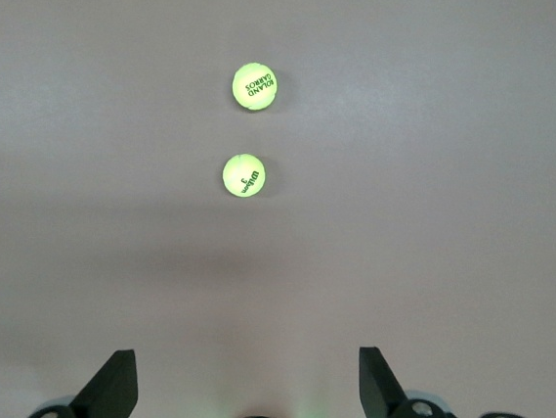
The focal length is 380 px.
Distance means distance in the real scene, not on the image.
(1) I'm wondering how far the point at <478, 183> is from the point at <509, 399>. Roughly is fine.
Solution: Around 16 inches
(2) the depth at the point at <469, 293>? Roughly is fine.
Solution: Around 26 inches
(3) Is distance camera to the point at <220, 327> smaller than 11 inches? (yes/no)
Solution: No
